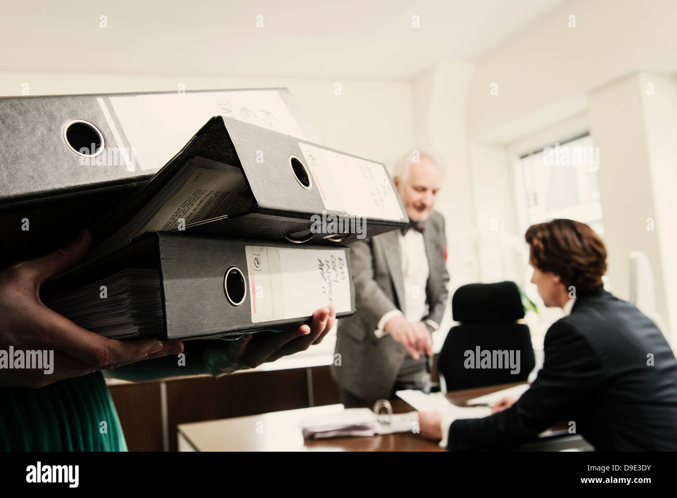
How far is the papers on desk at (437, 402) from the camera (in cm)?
151.5
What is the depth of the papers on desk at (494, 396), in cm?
168.6
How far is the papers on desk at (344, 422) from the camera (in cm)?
131.0
